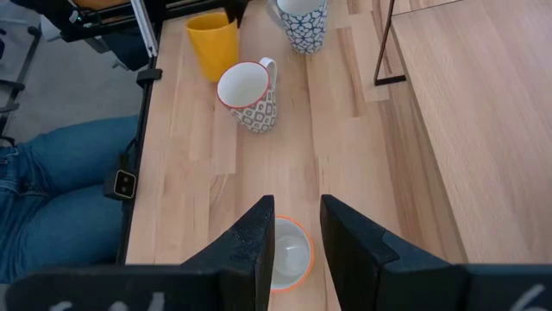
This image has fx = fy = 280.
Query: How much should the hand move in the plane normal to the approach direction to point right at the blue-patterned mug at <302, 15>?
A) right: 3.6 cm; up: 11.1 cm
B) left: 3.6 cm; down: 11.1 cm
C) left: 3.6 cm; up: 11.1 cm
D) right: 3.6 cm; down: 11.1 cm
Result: A
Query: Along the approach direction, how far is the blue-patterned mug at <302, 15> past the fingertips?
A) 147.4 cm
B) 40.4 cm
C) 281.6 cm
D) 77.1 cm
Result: B
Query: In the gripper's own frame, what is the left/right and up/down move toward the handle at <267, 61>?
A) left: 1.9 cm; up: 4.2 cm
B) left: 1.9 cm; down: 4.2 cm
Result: A
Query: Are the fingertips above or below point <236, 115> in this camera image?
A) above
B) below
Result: B
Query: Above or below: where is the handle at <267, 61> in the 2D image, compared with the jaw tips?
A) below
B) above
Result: B
